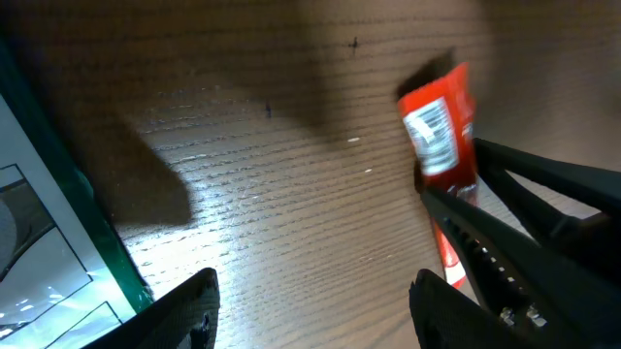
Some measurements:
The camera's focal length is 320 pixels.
> the move, not forward, that aims the claw at the red packet?
That's 5.0cm to the right and 4.1cm up.
> Along the tool's pointing axis, how far past the tip is the red packet?
Around 5.4cm to go.
